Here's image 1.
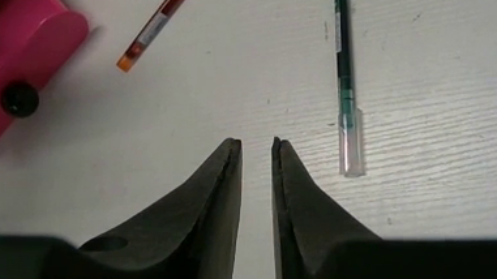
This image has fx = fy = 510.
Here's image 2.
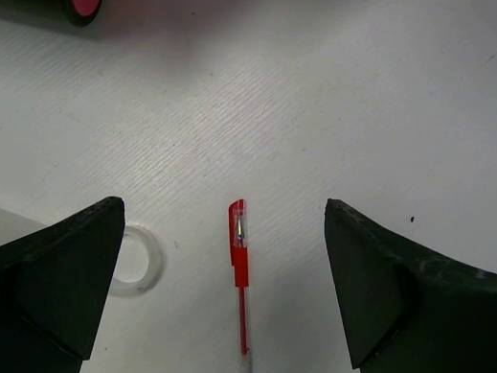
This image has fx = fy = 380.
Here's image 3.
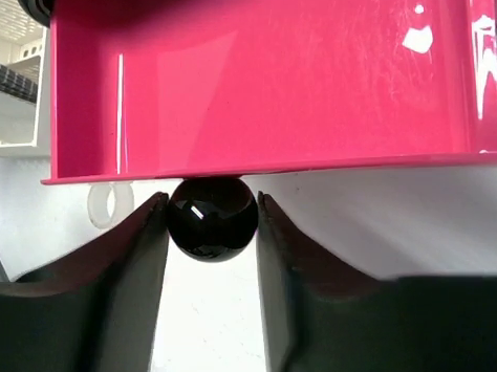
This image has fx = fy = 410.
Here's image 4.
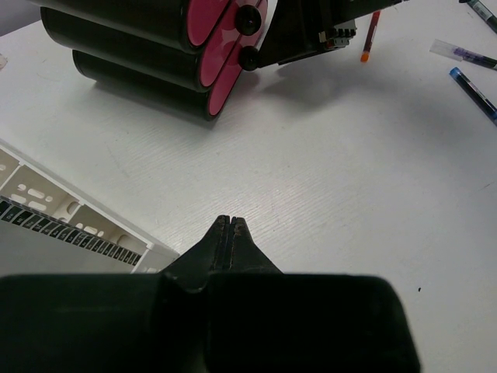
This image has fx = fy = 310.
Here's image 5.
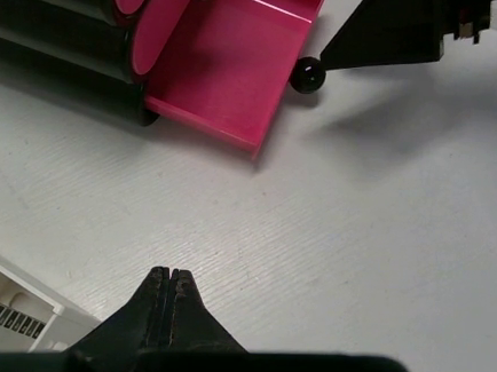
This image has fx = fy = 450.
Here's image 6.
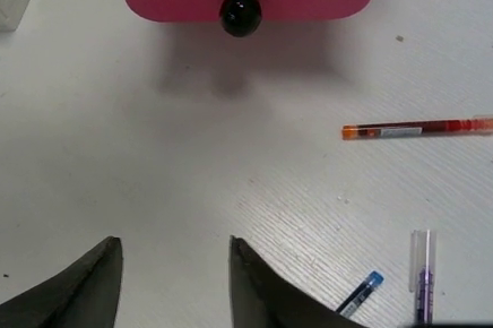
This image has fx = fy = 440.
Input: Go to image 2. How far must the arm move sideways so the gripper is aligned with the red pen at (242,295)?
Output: Approximately 1.0 centimetres to the right.
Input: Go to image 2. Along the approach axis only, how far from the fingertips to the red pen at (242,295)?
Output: 2.3 centimetres or so.
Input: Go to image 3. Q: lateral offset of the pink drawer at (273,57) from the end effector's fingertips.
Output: 2.1 centimetres to the right, roughly.
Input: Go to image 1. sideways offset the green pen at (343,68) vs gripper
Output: For the green pen at (343,68): 5.0 centimetres to the right.
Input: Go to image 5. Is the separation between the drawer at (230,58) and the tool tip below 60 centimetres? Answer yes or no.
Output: yes
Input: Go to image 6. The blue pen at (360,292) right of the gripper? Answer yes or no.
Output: yes
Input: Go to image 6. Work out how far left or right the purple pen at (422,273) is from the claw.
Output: Probably 16.6 centimetres to the right.
